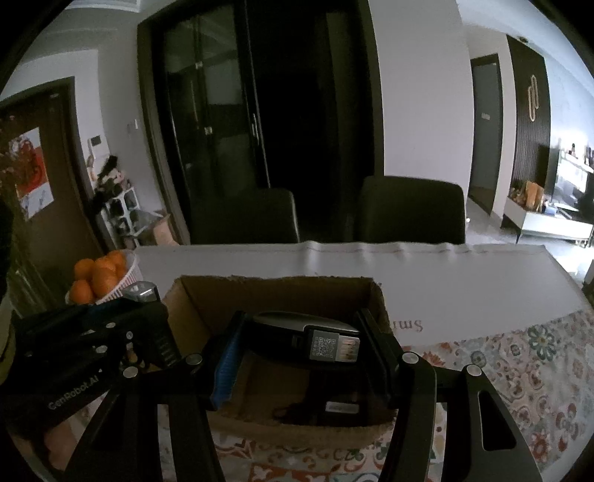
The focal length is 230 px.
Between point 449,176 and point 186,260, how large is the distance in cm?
142.2

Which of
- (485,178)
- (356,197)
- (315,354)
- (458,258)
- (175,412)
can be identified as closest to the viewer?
(175,412)

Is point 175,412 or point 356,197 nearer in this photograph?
point 175,412

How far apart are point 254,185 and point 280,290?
1370mm

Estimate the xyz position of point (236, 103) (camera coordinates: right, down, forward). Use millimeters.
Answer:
(-397, -946, 1160)

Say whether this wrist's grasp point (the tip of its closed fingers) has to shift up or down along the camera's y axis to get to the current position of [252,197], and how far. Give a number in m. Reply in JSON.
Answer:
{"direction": "up", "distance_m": 0.200}

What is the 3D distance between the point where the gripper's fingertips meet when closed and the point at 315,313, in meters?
0.12

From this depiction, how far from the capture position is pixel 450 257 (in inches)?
18.03

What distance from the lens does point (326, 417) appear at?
0.22 m

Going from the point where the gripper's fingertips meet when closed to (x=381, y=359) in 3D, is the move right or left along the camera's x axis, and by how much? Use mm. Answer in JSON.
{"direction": "right", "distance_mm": 30}

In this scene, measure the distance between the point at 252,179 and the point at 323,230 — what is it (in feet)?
2.04

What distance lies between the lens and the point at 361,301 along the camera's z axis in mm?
231

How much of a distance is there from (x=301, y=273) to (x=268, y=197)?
0.844ft

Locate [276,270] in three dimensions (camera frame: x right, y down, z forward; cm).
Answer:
(-5.3, 3.3, 49.6)

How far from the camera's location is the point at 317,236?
1687mm

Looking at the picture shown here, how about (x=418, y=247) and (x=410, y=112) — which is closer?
(x=418, y=247)

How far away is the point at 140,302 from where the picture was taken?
5.00 inches

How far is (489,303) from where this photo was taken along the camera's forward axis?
1.072 ft

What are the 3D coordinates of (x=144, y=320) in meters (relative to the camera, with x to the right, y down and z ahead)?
(-0.098, 0.041, 0.116)

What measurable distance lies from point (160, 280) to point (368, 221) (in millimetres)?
622

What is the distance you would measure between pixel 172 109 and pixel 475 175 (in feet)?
11.85

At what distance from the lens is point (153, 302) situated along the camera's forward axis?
0.13 metres

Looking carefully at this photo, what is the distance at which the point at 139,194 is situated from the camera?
4.869 feet

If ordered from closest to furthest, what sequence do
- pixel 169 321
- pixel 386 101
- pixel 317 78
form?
pixel 169 321, pixel 386 101, pixel 317 78

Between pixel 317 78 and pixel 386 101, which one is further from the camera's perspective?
pixel 317 78

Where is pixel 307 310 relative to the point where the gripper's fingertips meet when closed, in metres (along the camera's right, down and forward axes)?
(0.007, 0.024, 0.117)

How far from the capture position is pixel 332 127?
4.092 feet
